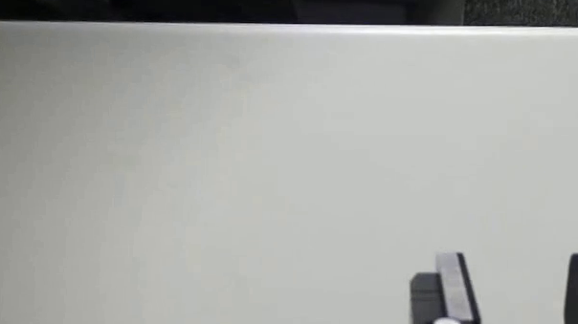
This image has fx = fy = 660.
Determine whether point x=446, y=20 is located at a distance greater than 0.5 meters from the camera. Yes.
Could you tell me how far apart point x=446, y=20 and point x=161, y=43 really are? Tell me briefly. Roughly 0.542 meters in a straight line.
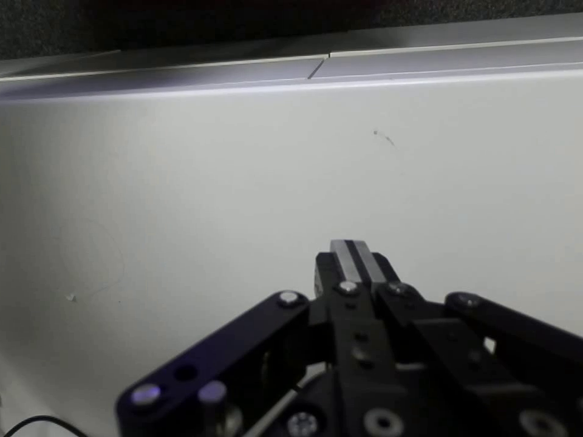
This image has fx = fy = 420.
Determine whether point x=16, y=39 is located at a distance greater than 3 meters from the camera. No.
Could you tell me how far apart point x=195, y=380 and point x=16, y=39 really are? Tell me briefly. Roughly 1.389 meters in a straight line.
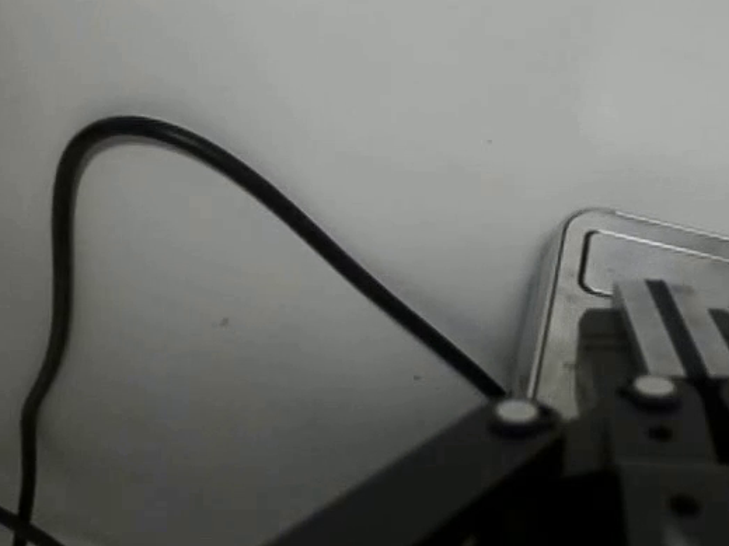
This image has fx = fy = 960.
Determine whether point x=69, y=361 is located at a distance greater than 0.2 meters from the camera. Yes.
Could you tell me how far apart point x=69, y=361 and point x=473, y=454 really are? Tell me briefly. Roughly 0.357 meters in a straight line.
